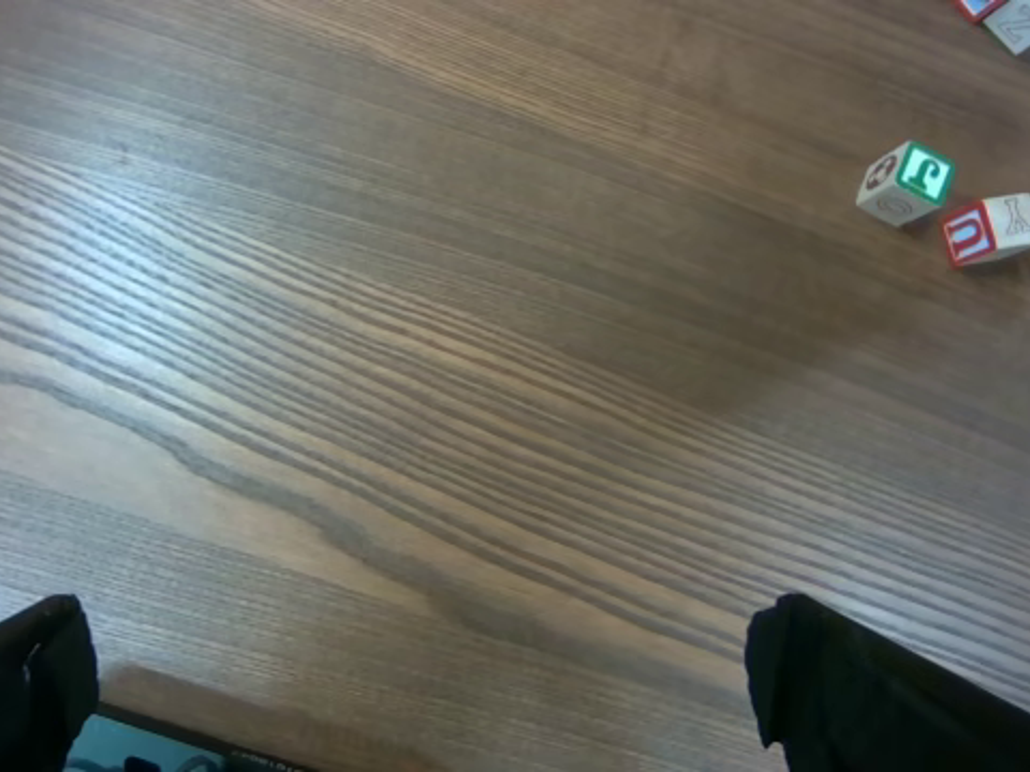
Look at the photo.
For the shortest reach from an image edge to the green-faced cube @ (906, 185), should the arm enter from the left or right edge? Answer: right
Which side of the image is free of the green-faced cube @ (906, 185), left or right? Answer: left
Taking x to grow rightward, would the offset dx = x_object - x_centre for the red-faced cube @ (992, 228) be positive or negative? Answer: positive
